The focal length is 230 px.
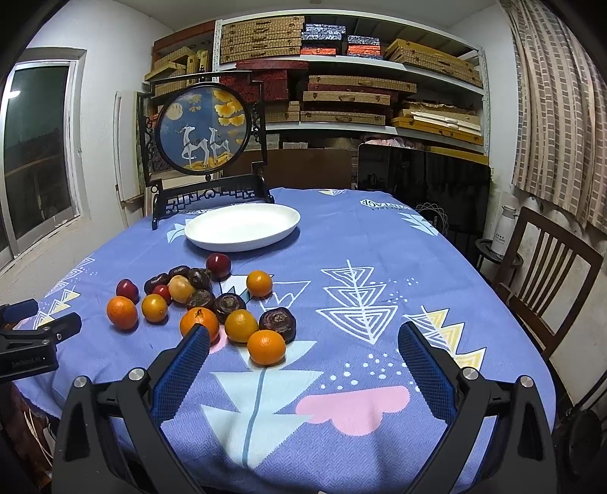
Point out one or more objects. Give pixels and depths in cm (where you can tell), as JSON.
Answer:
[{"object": "orange", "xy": [198, 318]}, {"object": "empty white oval plate", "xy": [201, 236]}, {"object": "black framed round deer screen", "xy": [205, 129], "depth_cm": 59.2}]

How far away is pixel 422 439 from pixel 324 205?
65.4 centimetres

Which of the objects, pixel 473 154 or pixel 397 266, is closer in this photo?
pixel 397 266

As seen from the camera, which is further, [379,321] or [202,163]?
[202,163]

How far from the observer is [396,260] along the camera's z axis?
15.56 inches

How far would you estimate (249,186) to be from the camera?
74.8 centimetres

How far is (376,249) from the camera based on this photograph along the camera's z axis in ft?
1.435

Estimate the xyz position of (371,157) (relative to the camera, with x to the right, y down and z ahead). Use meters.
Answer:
(0.390, -0.592, 1.244)

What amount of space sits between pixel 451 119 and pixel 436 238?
1281 millimetres

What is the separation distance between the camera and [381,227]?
525mm

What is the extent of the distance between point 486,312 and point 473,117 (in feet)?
5.404

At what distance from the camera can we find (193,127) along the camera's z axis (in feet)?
1.869

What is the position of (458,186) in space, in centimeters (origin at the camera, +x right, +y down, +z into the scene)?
(100.3, -47.6, 123.7)

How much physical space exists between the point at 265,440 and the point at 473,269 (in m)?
0.410

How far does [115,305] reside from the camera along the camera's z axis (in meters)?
0.220

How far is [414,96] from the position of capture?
1330 mm

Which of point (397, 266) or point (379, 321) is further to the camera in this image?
point (397, 266)

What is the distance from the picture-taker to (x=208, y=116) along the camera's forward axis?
0.576m
